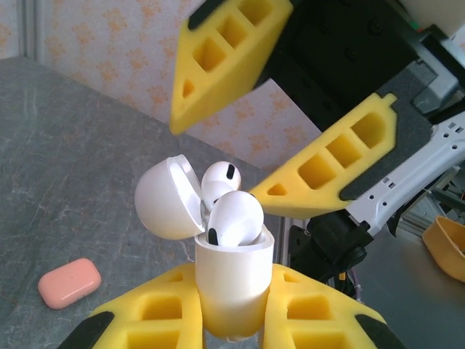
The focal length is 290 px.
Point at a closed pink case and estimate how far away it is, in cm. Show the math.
Pixel: (69, 282)
Endpoints: (61, 266), (77, 299)
Span in pixels = √((77 − 61)² + (299 − 266)²) = 37 px
Real span ≈ 4.3 cm
Distance from the camera = focal length × real span / span in pixels = 290 × 4.3 / 37 = 33.7 cm
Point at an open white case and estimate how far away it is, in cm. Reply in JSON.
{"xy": [232, 257], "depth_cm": 6.5}
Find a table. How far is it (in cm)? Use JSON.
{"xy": [66, 145], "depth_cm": 50.7}
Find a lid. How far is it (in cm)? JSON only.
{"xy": [168, 198], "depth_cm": 6.4}
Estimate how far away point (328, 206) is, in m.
0.099
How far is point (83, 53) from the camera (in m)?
0.705
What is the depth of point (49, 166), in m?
0.455
